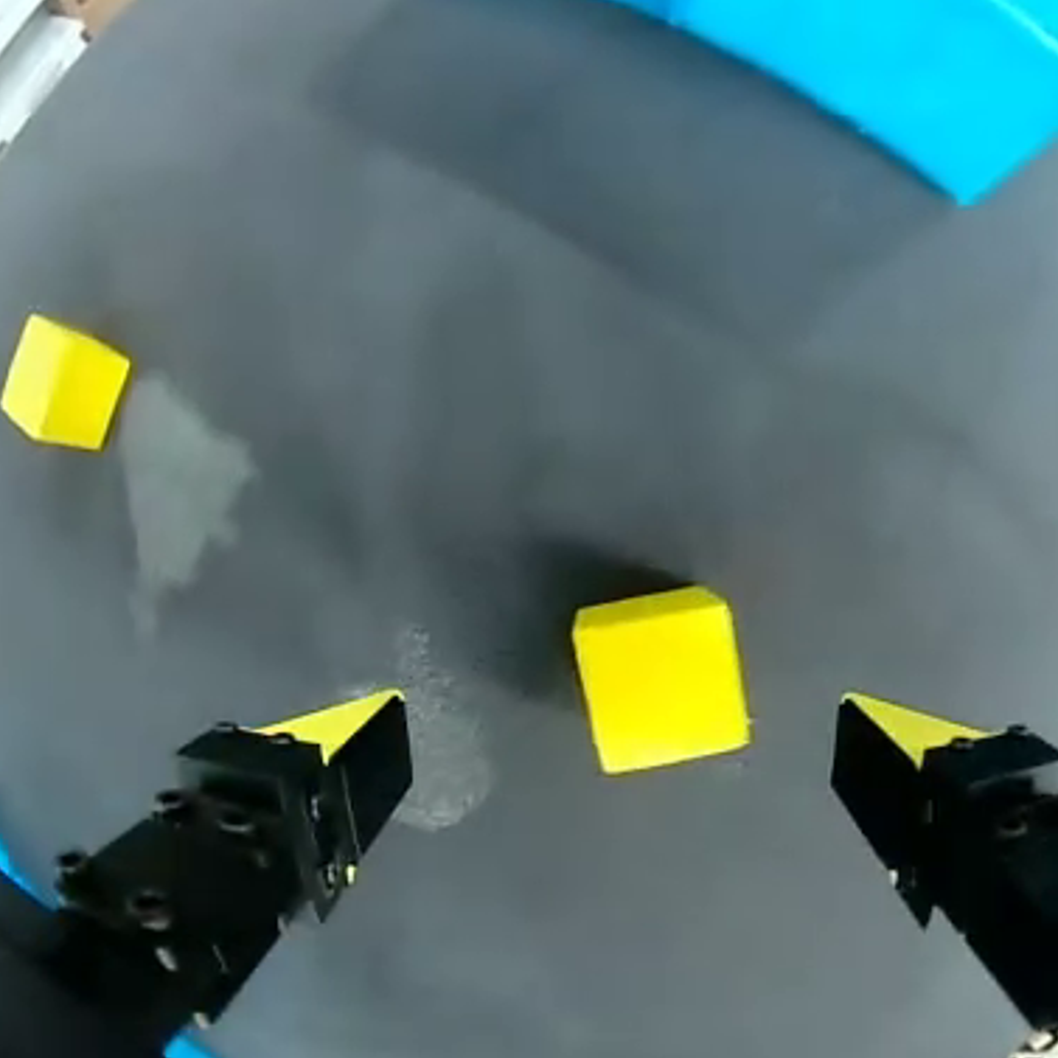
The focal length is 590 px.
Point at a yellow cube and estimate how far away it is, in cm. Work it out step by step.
Position in the image: (658, 658)
Endpoints: (586, 694), (740, 663)
Apparent span = sqrt((740 - 586)^2 + (694 - 663)^2) = 157 px
Real span ≈ 3.0 cm
Depth = focal length * real span / apparent span = 590 * 3.0 / 157 = 11.3 cm
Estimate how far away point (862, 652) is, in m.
0.141
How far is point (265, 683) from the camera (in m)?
0.133
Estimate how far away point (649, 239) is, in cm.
14.5
